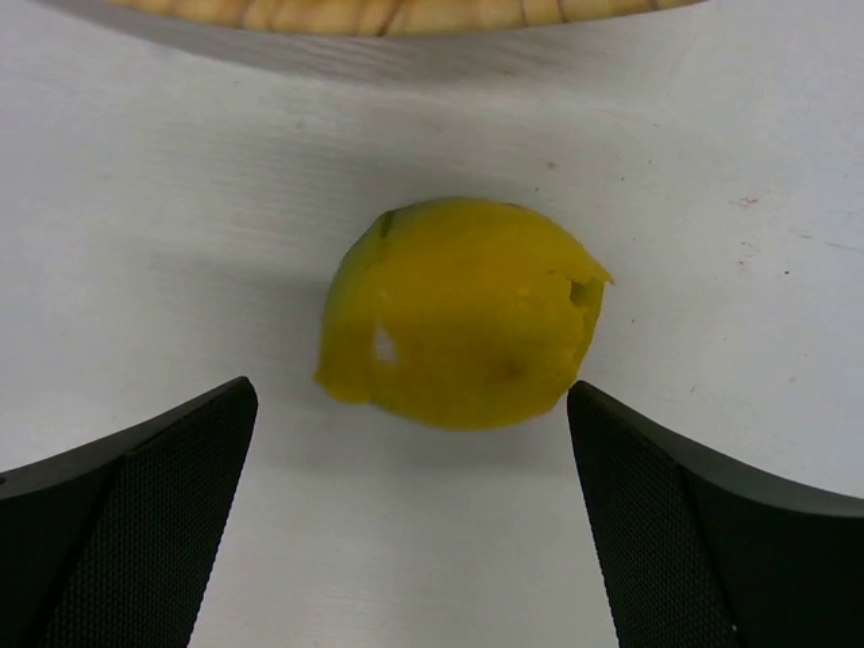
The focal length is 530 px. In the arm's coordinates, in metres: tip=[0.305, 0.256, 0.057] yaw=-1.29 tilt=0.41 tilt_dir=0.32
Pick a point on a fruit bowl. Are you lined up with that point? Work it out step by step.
Fruit bowl: pixel (301, 23)
Spot straight below the gripper: (410, 390)
Error right in the image ≈ -0.020 m
Error up in the image ≈ 0.090 m
Image right, in the arm's axes = (cos(yaw), sin(yaw)) = (cos(-1.29), sin(-1.29)) = (0.277, -0.961)
Image up, in the arm's axes = (-sin(yaw), cos(yaw)) = (0.961, 0.277)
Move = error right * image right + error up * image up = -0.020 * (0.277, -0.961) + 0.090 * (0.961, 0.277) = (0.081, 0.044) m
Goal = tip + move = (0.305, 0.256) + (0.081, 0.044) = (0.386, 0.300) m
Length of the move = sqrt(0.081^2 + 0.044^2) = 0.092 m
Lined up (within 0.02 m)? 0.092 >= 0.02, so no
